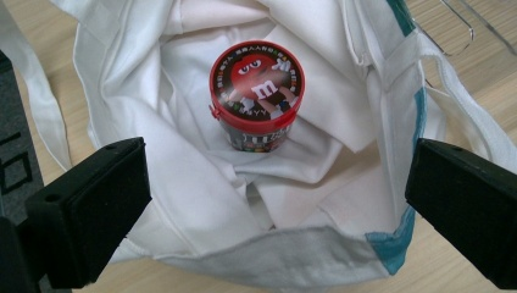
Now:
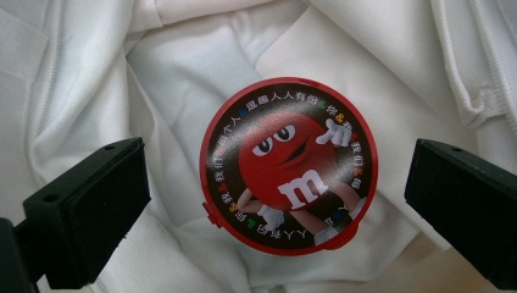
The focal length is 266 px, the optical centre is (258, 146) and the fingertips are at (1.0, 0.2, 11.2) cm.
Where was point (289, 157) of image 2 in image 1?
[257, 74]
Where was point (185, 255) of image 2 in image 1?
[194, 145]
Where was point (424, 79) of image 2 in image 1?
[342, 61]
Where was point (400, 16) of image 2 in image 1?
[326, 25]
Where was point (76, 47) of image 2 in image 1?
[133, 34]
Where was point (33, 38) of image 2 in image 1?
[113, 24]
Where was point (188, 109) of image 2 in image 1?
[195, 87]
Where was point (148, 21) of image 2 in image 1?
[174, 28]
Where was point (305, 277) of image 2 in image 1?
[270, 170]
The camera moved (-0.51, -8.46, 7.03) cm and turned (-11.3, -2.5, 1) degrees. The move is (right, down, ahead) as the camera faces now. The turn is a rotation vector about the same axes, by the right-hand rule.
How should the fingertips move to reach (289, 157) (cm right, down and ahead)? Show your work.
Same point in image 1: (257, 74)
Lens distortion: small
Corrected for the turn = (257, 74) rotated by (11.3, 2.5, -1) degrees = (267, 14)
Shift in y = 14 − 157 = -143 px
Pixels from centre = 14 − 146 = -132 px
Depth = (focal length × move down − pixels from centre × move ahead) ÷ shift = (266 × (-8.46) − (-132) × 7.03) ÷ (-143) = (-2250.36 − (-927.96)) ÷ (-143) = -1322.4 ÷ (-143) = 9.2 cm
Right of the camera = (x − centre x) × depth ÷ focal length = (289 − 258) × 9.2 ÷ 266 = 1.1 cm
Down from the camera = (y − centre y) × depth ÷ focal length = (157 − 146) × 9.2 ÷ 266 = 0.4 cm
Offset = (right, down, depth) − fingertips = (1.1, 0.4, 9.2) − (1.0, 0.2, 11.2) = (0.1, 0.2, -2.0) cm
Would the fingertips close on that exact spot? yes
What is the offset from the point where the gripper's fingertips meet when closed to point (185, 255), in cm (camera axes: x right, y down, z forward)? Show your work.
Same point in image 1: (194, 145)
Lens distortion: small
Corrected for the turn = (194, 145) rotated by (11.3, 2.5, -1) degrees = (205, 93)
Shift in y = 93 − 255 = -162 px
Pixels from centre = 93 − 146 = -53 px
Depth = (focal length × move down − pixels from centre × move ahead) ÷ shift = (266 × (-8.46) − (-53) × 7.03) ÷ (-162) = (-2250.36 − (-372.59)) ÷ (-162) = -1877.77 ÷ (-162) = 11.6 cm
Right of the camera = (x − centre x) × depth ÷ focal length = (185 − 258) × 11.6 ÷ 266 = -3.2 cm
Down from the camera = (y − centre y) × depth ÷ focal length = (255 − 146) × 11.6 ÷ 266 = 4.8 cm
Offset = (right, down, depth) − fingertips = (-3.2, 4.8, 11.6) − (1.0, 0.2, 11.2) = (-4.2, 4.6, 0.4) cm
Would the fingertips close on that exact spot? no
